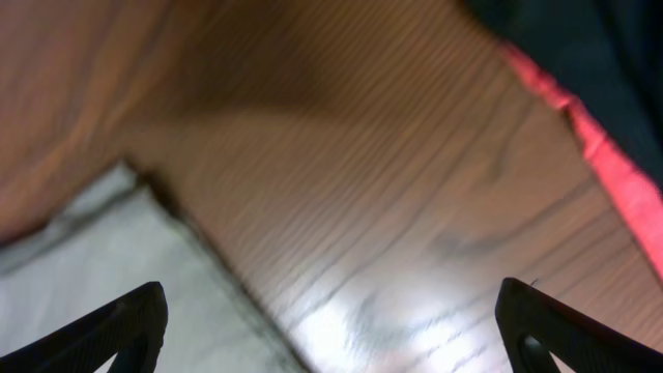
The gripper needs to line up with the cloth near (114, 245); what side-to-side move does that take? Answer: left: 12.8 cm
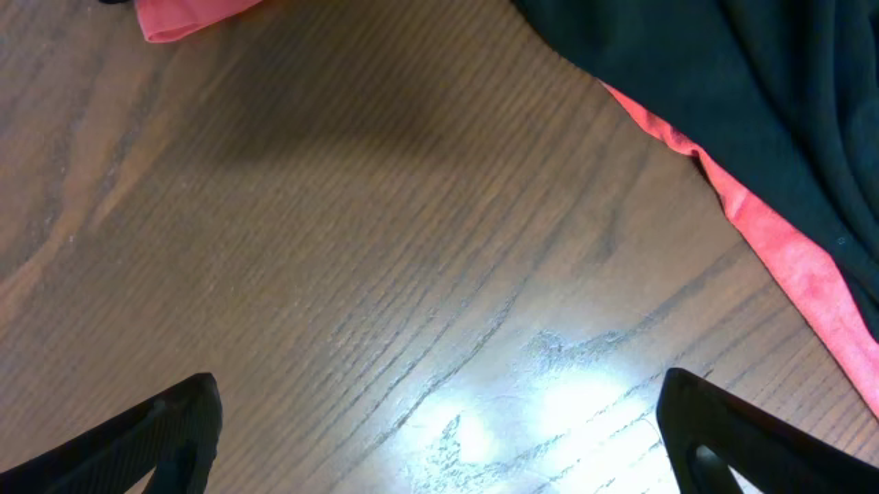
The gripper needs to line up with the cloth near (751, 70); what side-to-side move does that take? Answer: right: 12.9 cm
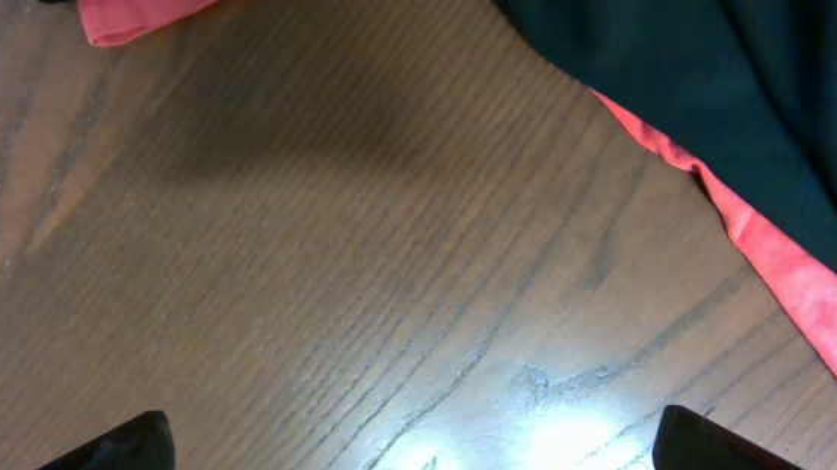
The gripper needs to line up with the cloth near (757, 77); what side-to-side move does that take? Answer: right: 12.9 cm
